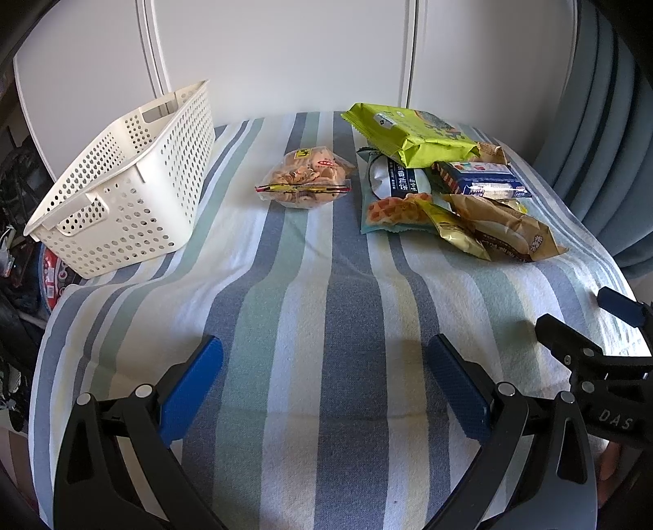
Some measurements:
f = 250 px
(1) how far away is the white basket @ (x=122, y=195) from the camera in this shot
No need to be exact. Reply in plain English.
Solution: The camera sees the white basket @ (x=122, y=195) at a depth of 13cm.
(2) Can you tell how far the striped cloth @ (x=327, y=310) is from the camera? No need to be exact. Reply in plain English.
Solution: The distance between the lens and the striped cloth @ (x=327, y=310) is 13cm.
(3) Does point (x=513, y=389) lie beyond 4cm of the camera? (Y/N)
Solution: Y
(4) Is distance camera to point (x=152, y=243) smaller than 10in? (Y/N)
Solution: Y
